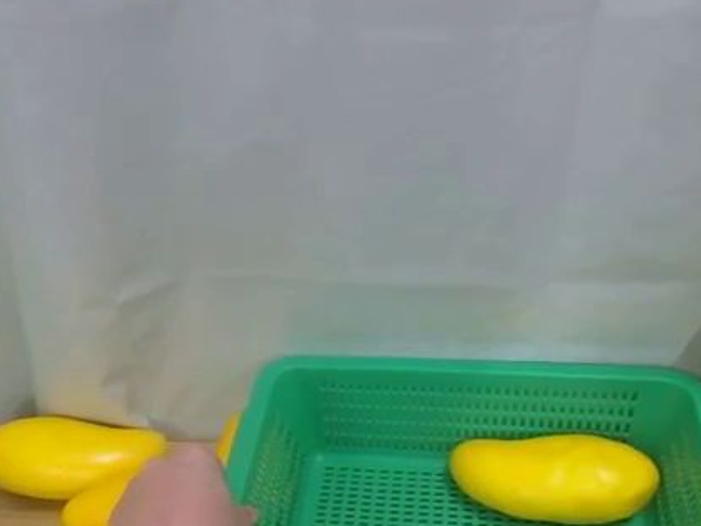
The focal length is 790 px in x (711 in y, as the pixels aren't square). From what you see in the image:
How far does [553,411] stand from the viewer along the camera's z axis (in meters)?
0.624

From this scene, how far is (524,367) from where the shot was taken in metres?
0.622

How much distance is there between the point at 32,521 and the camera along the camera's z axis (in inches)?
25.72

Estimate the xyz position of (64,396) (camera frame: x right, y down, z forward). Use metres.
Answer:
(-0.249, 0.128, 0.669)

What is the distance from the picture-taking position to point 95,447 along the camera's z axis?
2.222ft

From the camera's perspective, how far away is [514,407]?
0.630 metres

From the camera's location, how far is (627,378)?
61.2 centimetres

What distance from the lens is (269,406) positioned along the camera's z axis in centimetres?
61.2

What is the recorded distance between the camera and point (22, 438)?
65.2cm

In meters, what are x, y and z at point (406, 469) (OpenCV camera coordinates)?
(0.048, 0.194, 0.656)

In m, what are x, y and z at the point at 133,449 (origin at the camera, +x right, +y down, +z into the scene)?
(-0.196, 0.184, 0.686)

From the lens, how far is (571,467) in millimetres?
582
